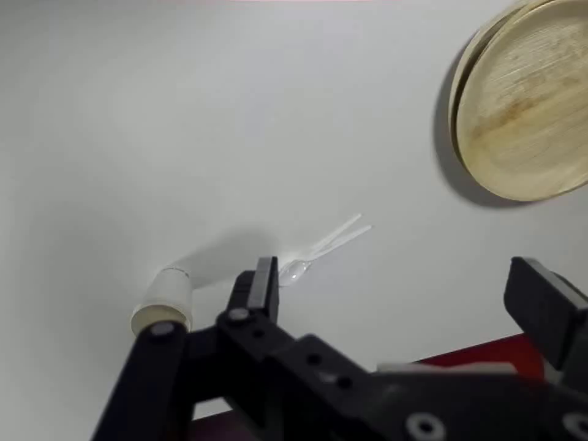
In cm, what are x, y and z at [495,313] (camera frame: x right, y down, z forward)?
(35.5, 16.4, 72.8)

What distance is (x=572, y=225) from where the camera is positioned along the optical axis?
647 mm

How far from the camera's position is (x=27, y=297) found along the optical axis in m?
0.645

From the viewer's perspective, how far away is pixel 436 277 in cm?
68.0

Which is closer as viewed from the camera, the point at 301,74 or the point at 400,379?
the point at 400,379

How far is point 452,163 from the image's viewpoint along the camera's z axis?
22.93 inches

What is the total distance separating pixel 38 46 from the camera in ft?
1.583

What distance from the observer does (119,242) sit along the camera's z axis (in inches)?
24.01

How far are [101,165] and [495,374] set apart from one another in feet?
1.839

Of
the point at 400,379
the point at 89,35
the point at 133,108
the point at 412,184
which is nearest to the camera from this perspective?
the point at 400,379

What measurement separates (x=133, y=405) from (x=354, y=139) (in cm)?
50.7

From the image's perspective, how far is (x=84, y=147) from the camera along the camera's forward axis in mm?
540

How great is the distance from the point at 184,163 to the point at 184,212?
74 millimetres

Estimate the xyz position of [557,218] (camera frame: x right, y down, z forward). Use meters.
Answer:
(0.410, -0.003, 0.639)

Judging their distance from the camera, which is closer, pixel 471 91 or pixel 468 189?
pixel 471 91

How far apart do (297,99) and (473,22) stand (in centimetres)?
22.9

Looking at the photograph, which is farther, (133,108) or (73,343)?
(73,343)

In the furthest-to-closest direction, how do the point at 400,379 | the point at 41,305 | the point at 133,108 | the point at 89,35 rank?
the point at 41,305 > the point at 133,108 > the point at 89,35 > the point at 400,379

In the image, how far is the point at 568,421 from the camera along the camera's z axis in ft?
0.227

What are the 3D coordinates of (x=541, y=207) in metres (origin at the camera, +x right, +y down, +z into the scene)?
(0.378, -0.020, 0.628)

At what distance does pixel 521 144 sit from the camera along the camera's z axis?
0.542 meters

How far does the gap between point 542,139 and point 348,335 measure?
42.9cm

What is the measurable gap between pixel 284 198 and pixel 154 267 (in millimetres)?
224
